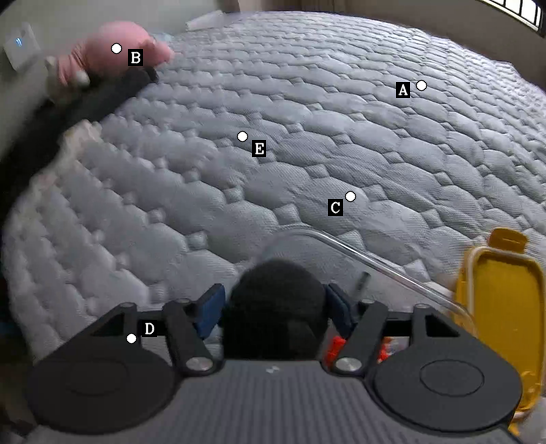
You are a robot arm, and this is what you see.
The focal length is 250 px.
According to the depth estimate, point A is 392 mm from the camera.
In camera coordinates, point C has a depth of 268 mm.
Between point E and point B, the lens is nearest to point E.
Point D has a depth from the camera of 65 mm.
